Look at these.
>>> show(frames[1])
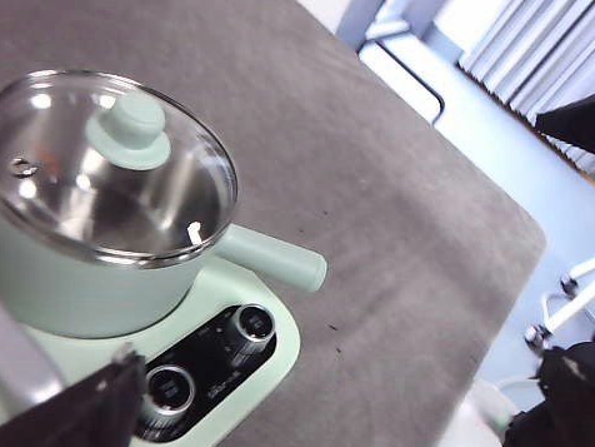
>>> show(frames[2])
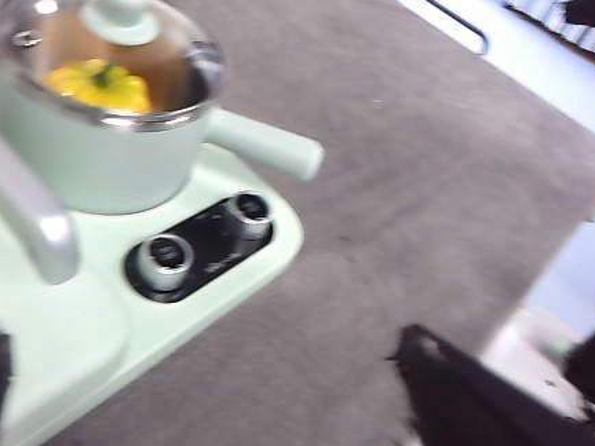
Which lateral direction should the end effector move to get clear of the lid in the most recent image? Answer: right
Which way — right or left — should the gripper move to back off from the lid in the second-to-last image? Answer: right
